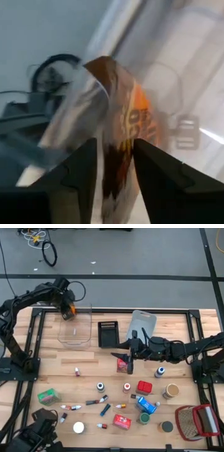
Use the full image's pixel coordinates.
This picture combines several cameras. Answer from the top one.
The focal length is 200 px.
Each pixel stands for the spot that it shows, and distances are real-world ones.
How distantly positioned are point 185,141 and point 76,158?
0.135 meters

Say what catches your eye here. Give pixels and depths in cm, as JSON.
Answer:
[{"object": "orange packet", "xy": [124, 118], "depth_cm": 9.0}]

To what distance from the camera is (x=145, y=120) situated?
0.122 m

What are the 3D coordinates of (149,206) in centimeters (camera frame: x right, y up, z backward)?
(1.5, -4.0, -8.5)

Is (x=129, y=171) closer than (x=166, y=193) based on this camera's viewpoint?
No

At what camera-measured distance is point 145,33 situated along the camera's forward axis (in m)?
0.185

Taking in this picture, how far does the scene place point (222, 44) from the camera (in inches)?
7.04

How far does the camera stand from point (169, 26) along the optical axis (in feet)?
0.598

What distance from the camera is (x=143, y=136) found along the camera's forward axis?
0.385ft

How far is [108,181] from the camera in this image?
0.085 meters

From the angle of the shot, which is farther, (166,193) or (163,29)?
(163,29)

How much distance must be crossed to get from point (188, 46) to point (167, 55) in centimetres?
1.9

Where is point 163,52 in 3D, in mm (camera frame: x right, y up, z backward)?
(46, 54, -184)

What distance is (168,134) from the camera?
188 millimetres

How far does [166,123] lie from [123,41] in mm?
83

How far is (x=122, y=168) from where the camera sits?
9.3cm

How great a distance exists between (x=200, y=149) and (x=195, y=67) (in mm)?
73

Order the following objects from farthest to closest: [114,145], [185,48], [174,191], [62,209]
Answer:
[185,48] → [114,145] → [174,191] → [62,209]
